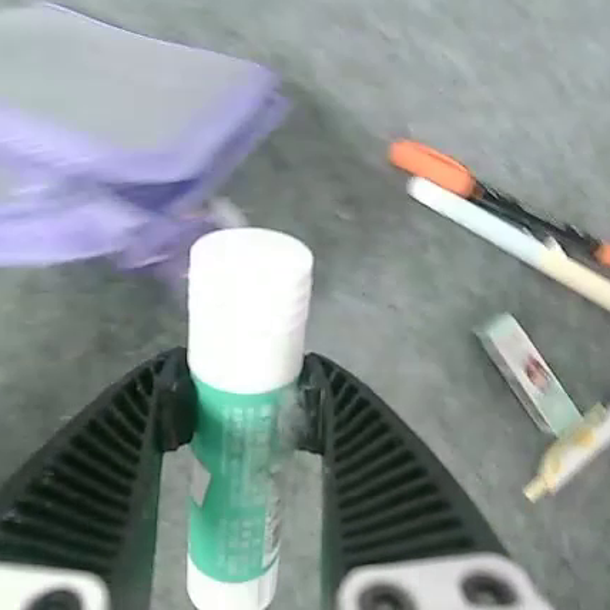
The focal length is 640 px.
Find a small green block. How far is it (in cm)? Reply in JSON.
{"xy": [528, 375], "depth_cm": 30.2}
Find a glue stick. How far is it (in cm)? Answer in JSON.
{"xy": [250, 300], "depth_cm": 11.3}
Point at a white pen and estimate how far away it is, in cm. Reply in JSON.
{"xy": [535, 254], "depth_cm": 31.6}
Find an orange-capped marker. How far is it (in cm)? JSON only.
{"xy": [506, 211], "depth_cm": 31.7}
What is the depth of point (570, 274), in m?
0.316
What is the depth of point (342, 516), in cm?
9.1
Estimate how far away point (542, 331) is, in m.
0.319
